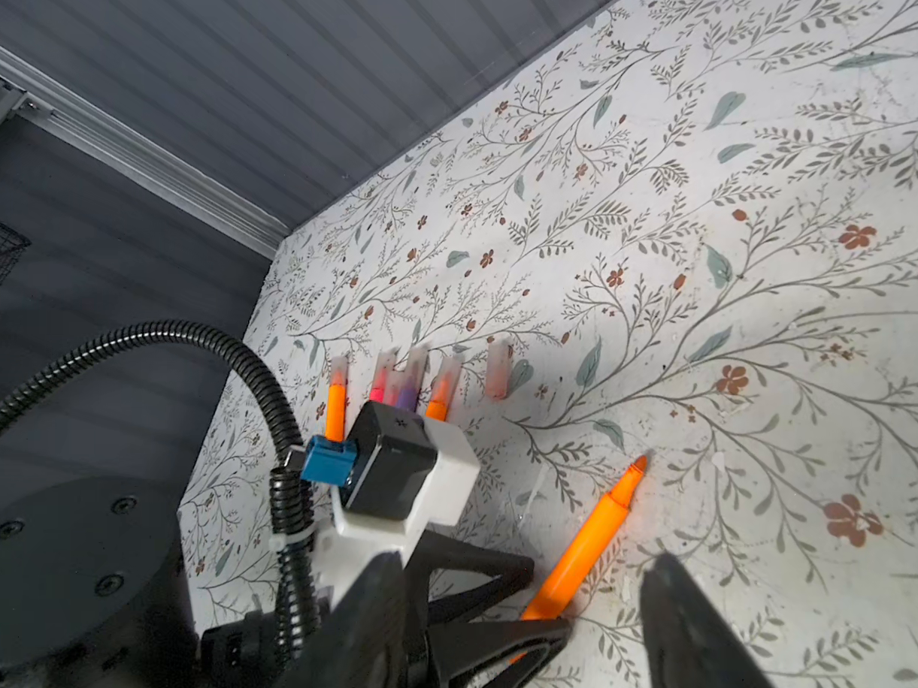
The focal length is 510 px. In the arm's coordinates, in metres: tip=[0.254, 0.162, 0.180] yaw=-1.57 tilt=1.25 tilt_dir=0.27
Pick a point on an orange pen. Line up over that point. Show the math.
Orange pen: at (608, 515)
Where the gripper would land: (790, 656)
Offset right in the image ≈ -0.066 m
Offset up in the image ≈ 0.060 m
Image right, in the arm's axes = (cos(yaw), sin(yaw)) = (cos(-1.57), sin(-1.57)) = (0.001, -1.000)
Image up, in the arm's axes = (-sin(yaw), cos(yaw)) = (1.000, 0.001)
Move = offset right × image right + offset up × image up = -0.066 × (0.001, -1.000) + 0.060 × (1.000, 0.001) = (0.060, 0.066) m
New position = tip + move = (0.254, 0.162) + (0.060, 0.066) = (0.314, 0.228) m
Length of the move = √(0.060² + 0.066²) = 0.089 m
Lined up before moving (within 0.02 m)? 0.089 ≥ 0.02, so no
